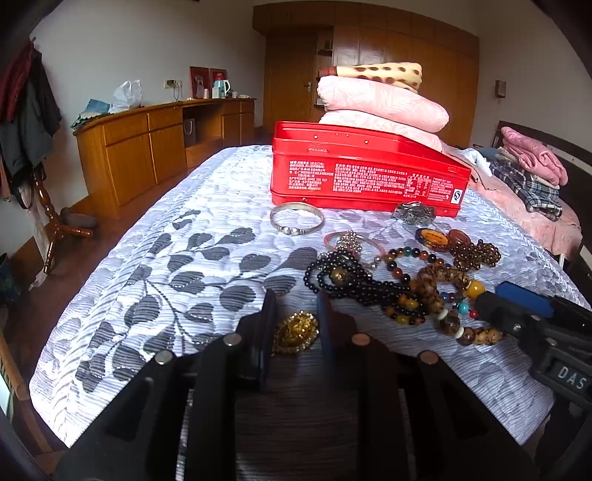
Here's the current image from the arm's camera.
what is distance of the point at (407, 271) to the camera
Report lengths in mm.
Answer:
156
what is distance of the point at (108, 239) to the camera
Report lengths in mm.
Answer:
992
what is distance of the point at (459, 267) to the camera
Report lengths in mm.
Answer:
159
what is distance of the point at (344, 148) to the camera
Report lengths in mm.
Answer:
196
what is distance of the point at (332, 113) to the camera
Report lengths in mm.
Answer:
992
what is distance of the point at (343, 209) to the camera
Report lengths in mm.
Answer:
235
